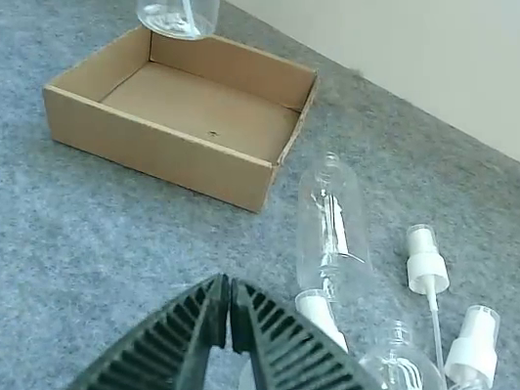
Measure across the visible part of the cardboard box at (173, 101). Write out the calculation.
Actual size ≈ 16.7 cm
Opposite edges: (75, 67), (291, 143)
Apparent size = √((291 − 75)² + (143 − 67)²) = 229 px
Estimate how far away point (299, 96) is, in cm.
38.0
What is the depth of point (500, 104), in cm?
40.7
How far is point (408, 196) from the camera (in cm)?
33.9
